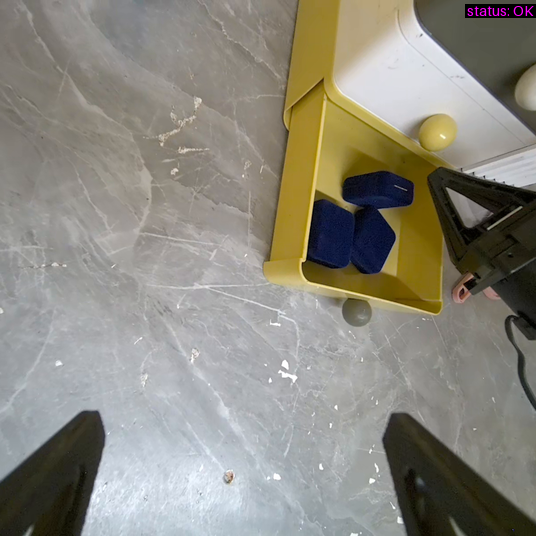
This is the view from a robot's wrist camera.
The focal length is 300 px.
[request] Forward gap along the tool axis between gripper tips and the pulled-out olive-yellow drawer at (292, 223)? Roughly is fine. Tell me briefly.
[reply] The pulled-out olive-yellow drawer at (292, 223) is 19 centimeters ahead.
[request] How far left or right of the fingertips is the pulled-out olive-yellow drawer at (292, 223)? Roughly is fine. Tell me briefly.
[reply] About 5 centimeters right.
